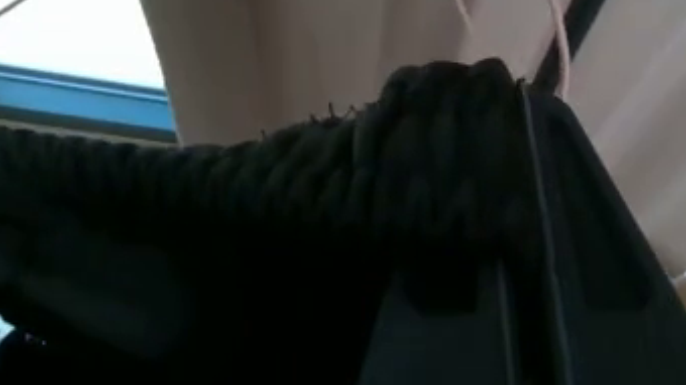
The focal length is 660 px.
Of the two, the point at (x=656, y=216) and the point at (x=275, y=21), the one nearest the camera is the point at (x=275, y=21).
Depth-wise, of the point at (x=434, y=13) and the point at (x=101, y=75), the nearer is the point at (x=434, y=13).
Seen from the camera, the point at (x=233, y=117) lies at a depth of 1.053 metres.
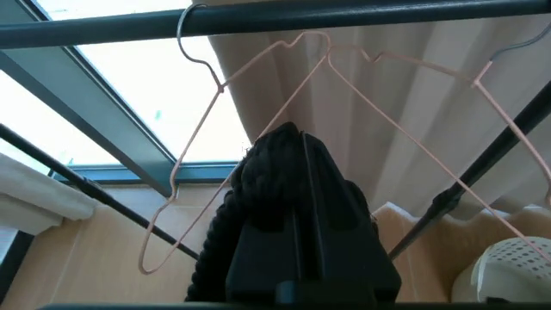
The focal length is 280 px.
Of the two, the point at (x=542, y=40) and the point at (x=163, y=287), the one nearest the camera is the point at (x=542, y=40).
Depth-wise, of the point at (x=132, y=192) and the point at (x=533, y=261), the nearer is the point at (x=533, y=261).
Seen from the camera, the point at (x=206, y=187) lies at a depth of 1.494 metres.
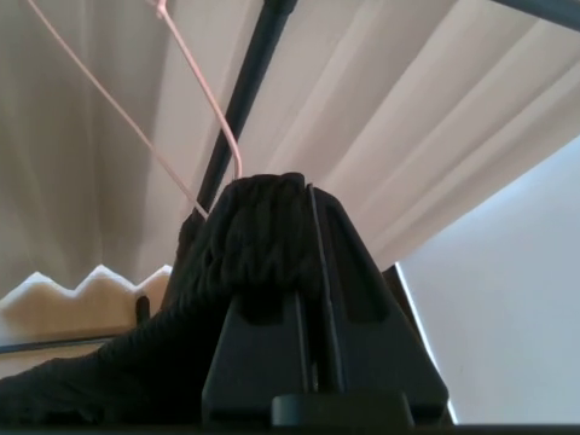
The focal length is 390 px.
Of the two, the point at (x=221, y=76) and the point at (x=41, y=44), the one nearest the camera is the point at (x=41, y=44).
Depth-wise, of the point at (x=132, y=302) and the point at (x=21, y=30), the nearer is the point at (x=21, y=30).
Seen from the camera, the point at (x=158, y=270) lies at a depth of 1.182 metres.
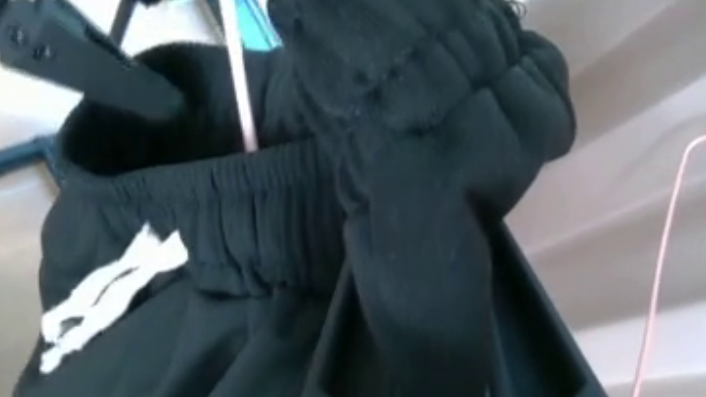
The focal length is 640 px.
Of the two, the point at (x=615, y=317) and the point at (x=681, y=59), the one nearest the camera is the point at (x=681, y=59).
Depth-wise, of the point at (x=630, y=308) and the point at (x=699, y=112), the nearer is the point at (x=699, y=112).
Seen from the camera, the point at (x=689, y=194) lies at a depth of 0.670 metres.
